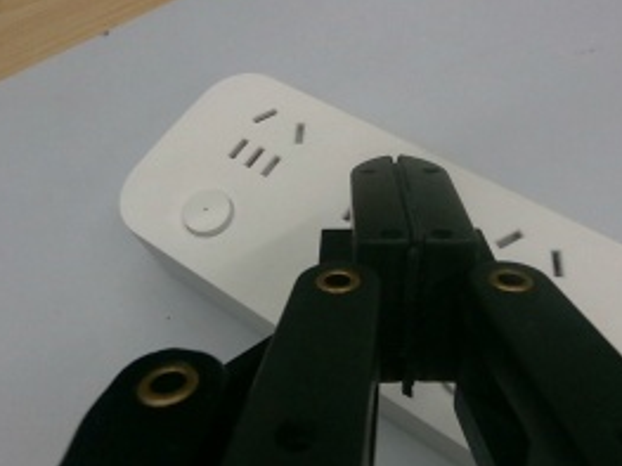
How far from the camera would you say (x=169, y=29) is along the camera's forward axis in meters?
0.24

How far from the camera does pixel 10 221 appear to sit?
0.663ft

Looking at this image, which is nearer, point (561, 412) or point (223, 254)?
point (561, 412)

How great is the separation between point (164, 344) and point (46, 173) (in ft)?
0.30

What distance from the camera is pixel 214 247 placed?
14.7 cm

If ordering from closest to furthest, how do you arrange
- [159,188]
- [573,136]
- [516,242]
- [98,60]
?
1. [516,242]
2. [159,188]
3. [573,136]
4. [98,60]

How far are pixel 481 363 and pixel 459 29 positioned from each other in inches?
7.02

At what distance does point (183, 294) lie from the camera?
6.97 inches

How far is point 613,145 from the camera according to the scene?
0.578 feet

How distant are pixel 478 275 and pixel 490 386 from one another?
16 millimetres

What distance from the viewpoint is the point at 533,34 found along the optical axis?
0.20 meters

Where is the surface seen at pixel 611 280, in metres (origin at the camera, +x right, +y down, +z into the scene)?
(0.078, 0.012, 0.126)

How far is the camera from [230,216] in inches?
5.91

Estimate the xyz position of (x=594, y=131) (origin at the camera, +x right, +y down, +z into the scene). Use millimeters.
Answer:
(105, -38, 180)

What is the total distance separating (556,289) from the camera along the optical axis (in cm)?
7.2

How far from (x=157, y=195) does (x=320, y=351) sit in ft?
0.36

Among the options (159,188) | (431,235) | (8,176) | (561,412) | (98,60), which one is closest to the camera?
(561,412)

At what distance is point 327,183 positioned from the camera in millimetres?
151

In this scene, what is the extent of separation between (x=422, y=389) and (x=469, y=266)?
0.04 meters

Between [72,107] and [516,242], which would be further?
[72,107]

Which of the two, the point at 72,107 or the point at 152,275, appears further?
the point at 72,107

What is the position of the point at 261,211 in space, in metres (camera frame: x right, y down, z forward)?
(-0.014, -0.006, 0.150)

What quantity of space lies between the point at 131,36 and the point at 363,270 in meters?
0.21
